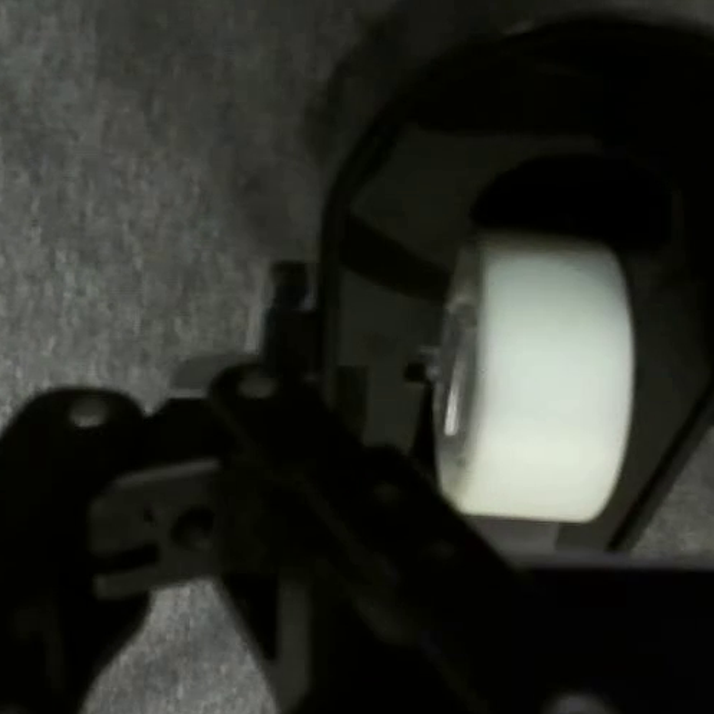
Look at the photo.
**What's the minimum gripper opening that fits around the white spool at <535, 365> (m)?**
0.03 m or so.

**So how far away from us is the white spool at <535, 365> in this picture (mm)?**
Estimated at 138 mm.

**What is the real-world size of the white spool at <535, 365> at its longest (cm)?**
Around 4 cm, longest side.

